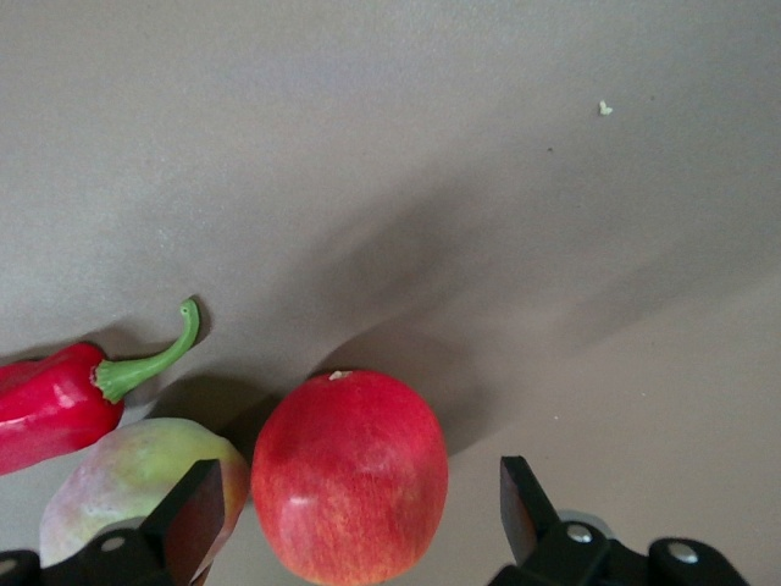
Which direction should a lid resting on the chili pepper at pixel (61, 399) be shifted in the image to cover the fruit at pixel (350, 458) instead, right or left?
right
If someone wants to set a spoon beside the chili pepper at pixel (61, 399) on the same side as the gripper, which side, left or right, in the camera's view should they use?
right
